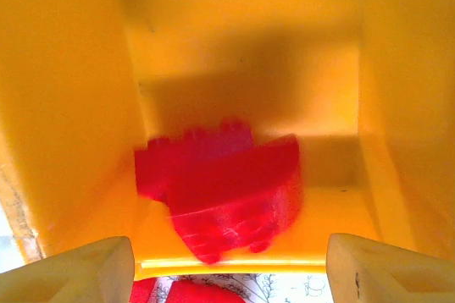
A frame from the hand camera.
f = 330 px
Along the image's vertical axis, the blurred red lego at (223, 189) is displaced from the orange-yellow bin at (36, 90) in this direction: down.
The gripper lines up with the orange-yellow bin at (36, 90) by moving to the left.
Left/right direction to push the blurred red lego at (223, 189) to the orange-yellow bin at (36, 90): left.
